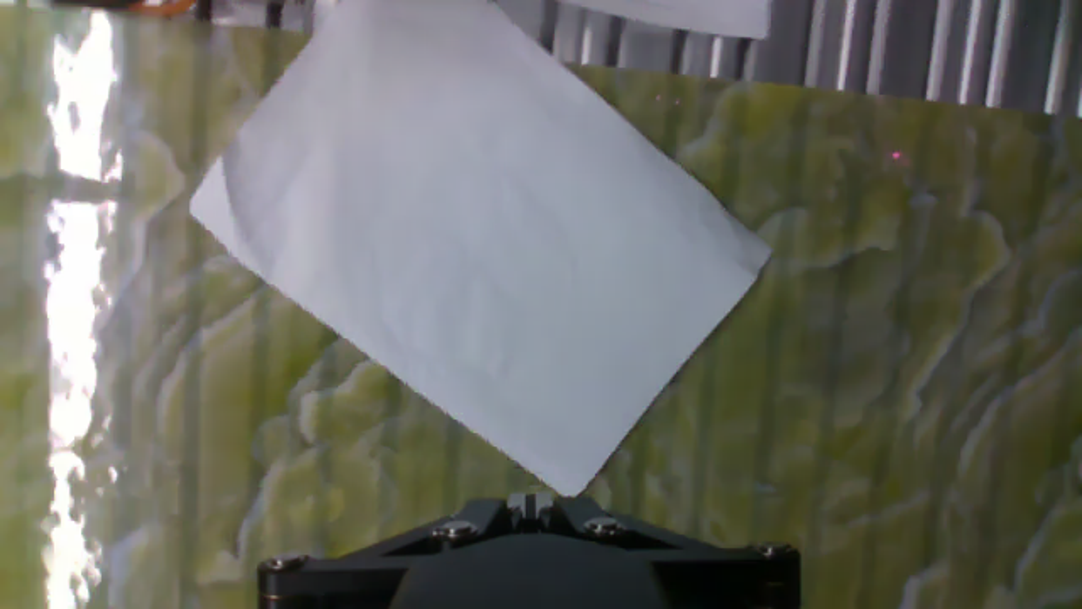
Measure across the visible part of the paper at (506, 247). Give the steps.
Real size ≈ 29.3 cm
Edges: (289, 68), (666, 379)
Apparent size = √((666 − 289)² + (379 − 68)²) = 489 px
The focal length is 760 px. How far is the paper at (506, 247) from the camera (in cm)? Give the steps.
Depth = focal length × real size / apparent size = 760 × 29.3 / 489 = 45.5 cm
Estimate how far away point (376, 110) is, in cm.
45.1
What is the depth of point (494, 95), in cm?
45.5
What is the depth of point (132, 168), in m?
0.447
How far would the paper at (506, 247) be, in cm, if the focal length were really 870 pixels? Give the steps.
Depth = focal length × real size / apparent size = 870 × 29.3 / 489 = 52.1 cm
